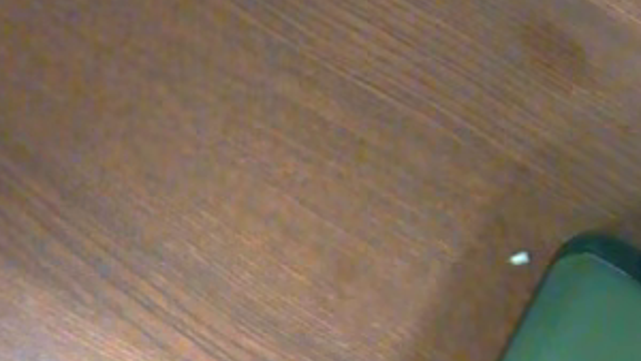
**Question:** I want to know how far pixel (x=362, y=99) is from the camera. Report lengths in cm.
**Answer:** 37.5

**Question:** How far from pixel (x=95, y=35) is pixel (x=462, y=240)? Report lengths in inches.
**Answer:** 8.7

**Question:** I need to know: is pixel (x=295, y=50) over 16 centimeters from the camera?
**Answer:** yes

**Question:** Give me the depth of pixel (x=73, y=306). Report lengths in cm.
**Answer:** 37.0

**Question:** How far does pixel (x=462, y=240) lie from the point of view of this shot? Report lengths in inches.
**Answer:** 14.1

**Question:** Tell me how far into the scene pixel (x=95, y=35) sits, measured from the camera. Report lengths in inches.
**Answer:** 15.5

